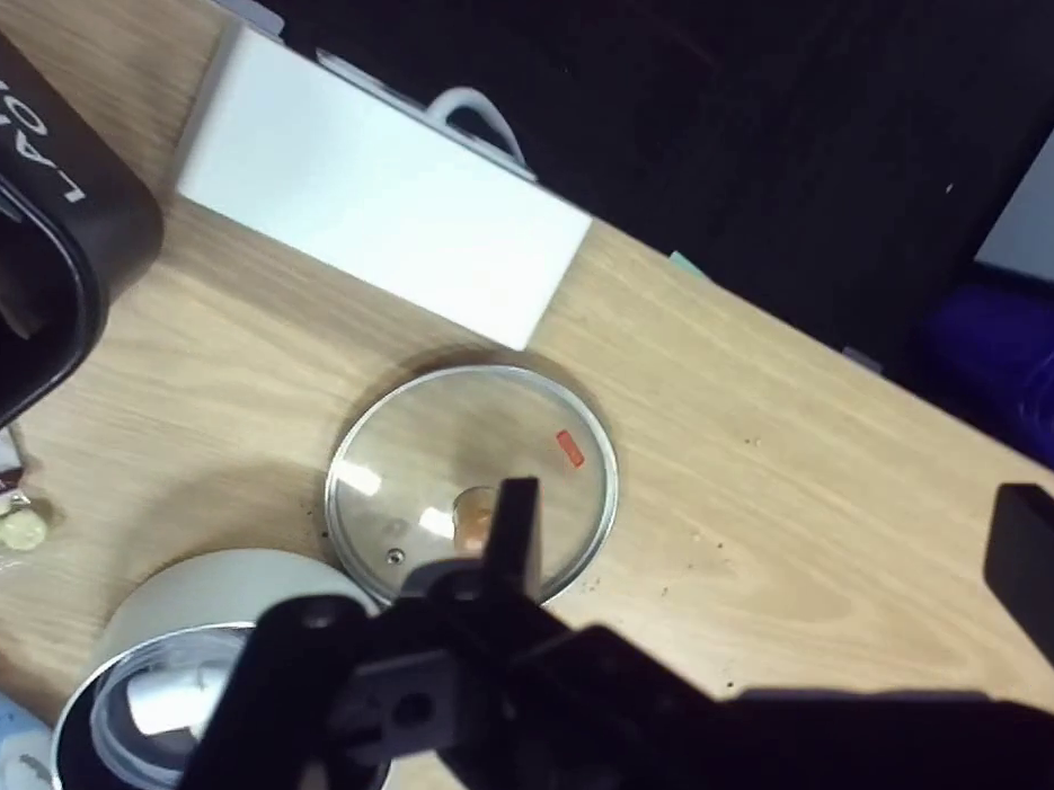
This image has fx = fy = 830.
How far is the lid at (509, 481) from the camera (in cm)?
48.5
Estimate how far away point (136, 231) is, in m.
0.35
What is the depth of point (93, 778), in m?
0.42
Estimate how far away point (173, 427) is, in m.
0.44
